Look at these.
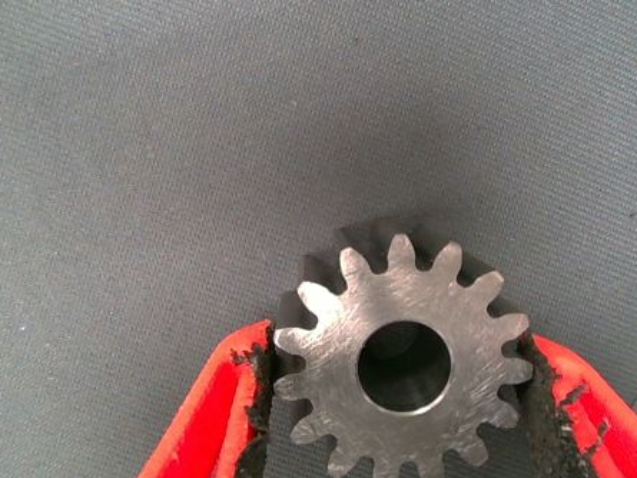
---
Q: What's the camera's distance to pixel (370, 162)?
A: Approx. 10.9 cm.
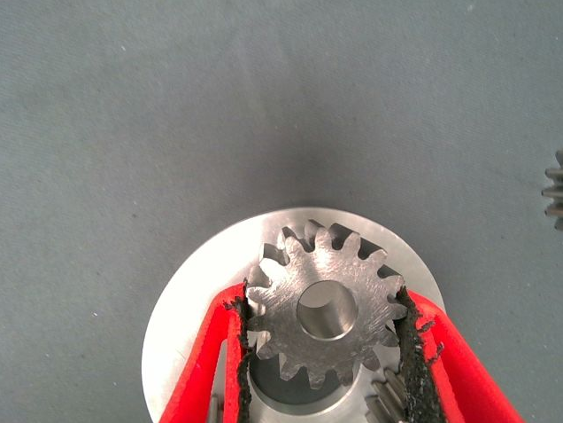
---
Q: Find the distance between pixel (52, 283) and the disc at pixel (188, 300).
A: Approx. 5.6 cm.
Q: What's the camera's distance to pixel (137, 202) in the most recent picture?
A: Approx. 14.2 cm.
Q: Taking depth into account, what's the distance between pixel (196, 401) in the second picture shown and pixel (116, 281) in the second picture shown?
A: Approx. 9.3 cm.
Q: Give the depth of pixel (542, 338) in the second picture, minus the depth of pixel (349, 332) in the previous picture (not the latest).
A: 9.6 cm.
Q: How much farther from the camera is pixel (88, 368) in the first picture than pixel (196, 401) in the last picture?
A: 4.6 cm.
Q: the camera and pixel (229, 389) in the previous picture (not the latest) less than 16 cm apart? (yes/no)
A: Yes.
